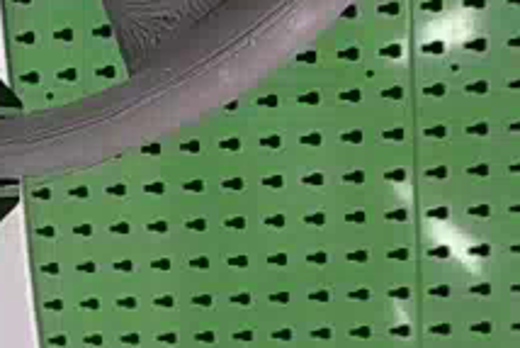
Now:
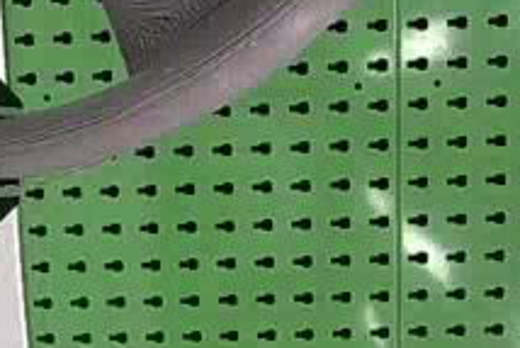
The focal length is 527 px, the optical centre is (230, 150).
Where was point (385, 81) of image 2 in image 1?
[398, 67]
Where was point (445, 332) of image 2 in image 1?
[470, 329]
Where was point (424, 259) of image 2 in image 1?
[444, 253]
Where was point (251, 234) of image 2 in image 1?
[263, 231]
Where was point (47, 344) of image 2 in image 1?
[58, 346]
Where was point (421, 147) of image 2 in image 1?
[439, 135]
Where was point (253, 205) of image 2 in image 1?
[265, 201]
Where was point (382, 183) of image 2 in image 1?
[398, 175]
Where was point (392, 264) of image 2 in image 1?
[411, 259]
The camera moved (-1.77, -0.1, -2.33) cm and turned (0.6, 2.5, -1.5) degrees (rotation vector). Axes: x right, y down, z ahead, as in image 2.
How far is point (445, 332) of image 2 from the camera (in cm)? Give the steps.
In image 1: (470, 329)
Lens distortion: small
With the camera's turn undone = (470, 329) rotated by (-0.6, -2.5, 1.5) degrees = (439, 338)
Shift in x = 439 − 445 = -6 px, too small to triangulate
Depth by eye ≈ 65.6 cm
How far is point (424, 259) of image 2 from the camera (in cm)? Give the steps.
In image 1: (444, 253)
Lens distortion: small
With the camera's turn undone = (444, 253) rotated by (-0.6, -2.5, 1.5) degrees = (415, 262)
Shift in x = 415 − 424 = -9 px, too small to triangulate
Depth by eye ≈ 65.1 cm
